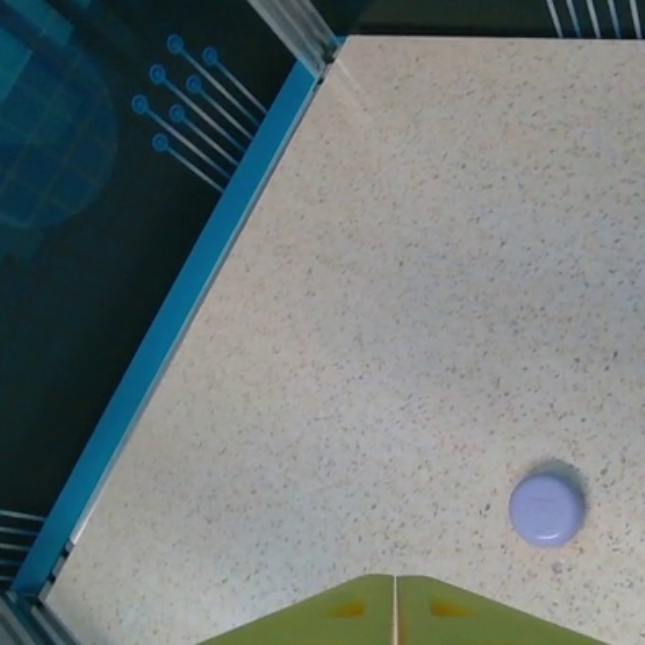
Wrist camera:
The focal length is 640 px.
[request] To spot the lavender case at (545, 509) near the end of an edge-to-edge sweep of the photo, should the sweep begin at the left or right edge?
(1) left (2) right
[reply] (1)
[request] Is the lavender case at (545, 509) closer to the image's left edge than to its right edge?
(1) no (2) yes
[reply] (1)
